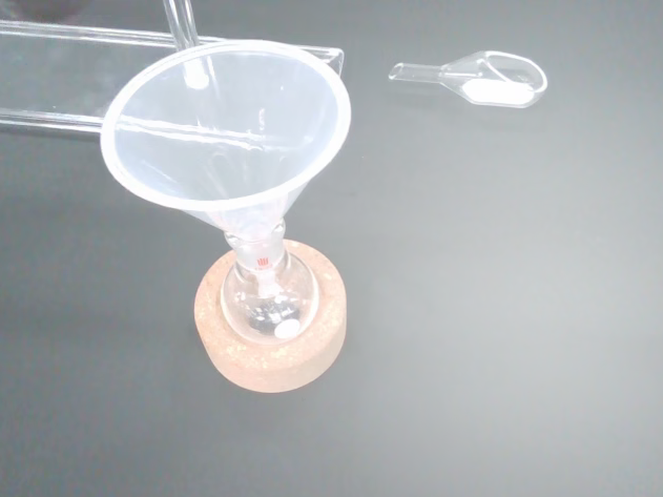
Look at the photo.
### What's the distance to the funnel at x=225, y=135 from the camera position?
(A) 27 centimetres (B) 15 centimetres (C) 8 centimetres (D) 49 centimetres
(A) 27 centimetres

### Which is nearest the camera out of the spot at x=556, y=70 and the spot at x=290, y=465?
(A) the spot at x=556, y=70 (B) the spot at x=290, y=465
(B) the spot at x=290, y=465

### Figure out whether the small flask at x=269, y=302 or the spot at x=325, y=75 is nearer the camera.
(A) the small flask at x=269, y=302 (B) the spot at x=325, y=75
(B) the spot at x=325, y=75

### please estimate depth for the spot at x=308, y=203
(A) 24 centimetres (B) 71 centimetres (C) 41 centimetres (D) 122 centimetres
(C) 41 centimetres

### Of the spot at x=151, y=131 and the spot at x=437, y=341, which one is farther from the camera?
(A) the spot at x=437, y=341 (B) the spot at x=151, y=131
(A) the spot at x=437, y=341

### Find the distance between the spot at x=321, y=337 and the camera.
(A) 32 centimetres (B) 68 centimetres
(A) 32 centimetres

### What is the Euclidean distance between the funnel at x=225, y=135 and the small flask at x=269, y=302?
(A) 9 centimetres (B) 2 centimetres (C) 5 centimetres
(A) 9 centimetres

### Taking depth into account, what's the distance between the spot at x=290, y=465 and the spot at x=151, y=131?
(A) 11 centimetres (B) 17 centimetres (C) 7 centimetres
(B) 17 centimetres

